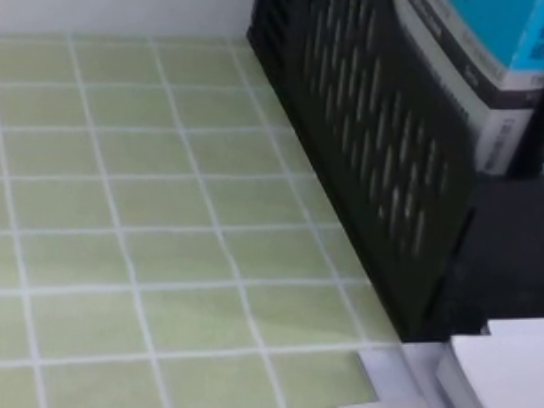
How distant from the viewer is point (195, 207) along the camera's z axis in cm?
52.1

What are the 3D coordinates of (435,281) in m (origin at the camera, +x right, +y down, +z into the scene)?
(0.067, 0.032, 0.450)

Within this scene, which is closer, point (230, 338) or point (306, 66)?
point (230, 338)

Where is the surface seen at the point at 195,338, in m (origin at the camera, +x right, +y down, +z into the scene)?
(-0.032, 0.057, 0.451)

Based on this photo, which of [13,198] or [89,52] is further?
[89,52]

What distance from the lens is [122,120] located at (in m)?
0.564

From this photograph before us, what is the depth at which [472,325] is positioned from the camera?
47.4 centimetres

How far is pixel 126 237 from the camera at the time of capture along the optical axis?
492 millimetres

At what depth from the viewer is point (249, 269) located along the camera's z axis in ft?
1.618

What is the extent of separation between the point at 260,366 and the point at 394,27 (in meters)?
0.159

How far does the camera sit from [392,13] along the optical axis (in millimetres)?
486

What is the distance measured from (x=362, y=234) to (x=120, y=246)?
115mm

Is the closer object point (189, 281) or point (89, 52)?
point (189, 281)

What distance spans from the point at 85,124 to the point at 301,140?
0.116m

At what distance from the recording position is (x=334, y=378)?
450 mm

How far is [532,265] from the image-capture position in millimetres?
458

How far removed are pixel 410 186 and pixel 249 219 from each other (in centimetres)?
8.8

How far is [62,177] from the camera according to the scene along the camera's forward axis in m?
0.517

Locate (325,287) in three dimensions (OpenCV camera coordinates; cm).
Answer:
(2.5, 3.8, 49.5)

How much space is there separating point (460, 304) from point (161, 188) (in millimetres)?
157

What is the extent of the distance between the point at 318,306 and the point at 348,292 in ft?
0.063
